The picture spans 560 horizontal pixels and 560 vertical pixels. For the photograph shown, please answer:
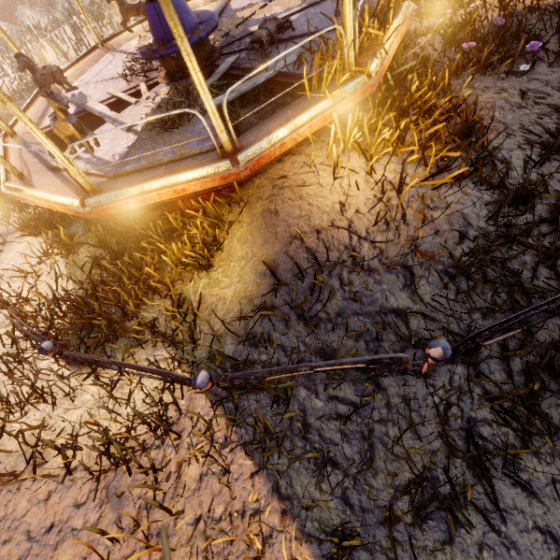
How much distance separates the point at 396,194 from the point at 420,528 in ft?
9.79

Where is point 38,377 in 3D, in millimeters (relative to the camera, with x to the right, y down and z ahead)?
(-2891, 1164, 3581)

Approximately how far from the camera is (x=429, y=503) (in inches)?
96.5

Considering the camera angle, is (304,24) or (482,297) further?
(304,24)

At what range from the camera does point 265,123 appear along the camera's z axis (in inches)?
150

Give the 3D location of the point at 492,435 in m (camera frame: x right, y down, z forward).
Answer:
(1.96, 1.43, 2.80)

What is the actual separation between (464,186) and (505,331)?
151 centimetres

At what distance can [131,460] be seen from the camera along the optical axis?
2.91 m

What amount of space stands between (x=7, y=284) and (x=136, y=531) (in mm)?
4338

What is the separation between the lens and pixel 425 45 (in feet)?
19.1

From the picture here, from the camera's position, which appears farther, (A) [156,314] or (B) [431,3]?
(B) [431,3]

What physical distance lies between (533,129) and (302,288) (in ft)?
12.5

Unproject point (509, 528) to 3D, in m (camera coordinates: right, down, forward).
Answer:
(1.91, 2.06, 2.53)

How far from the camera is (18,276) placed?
4709 millimetres

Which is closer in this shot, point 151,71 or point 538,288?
point 538,288

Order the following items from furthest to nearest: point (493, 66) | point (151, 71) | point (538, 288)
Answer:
point (151, 71)
point (493, 66)
point (538, 288)

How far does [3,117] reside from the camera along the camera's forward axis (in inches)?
374

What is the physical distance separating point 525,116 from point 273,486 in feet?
18.3

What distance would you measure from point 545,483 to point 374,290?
226 centimetres

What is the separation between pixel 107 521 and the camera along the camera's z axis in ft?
8.86

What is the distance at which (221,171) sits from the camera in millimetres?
3500

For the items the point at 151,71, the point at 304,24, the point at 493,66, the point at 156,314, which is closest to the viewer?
the point at 156,314

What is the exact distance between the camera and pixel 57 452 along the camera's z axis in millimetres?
3133
